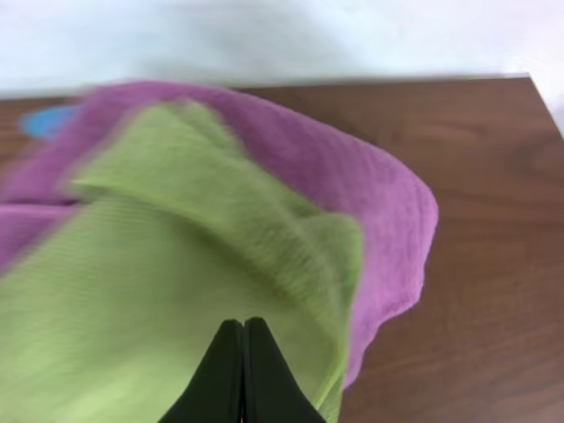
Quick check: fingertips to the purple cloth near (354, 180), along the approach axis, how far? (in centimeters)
~12.8 cm
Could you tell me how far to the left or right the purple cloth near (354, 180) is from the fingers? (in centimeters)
6.3 cm right
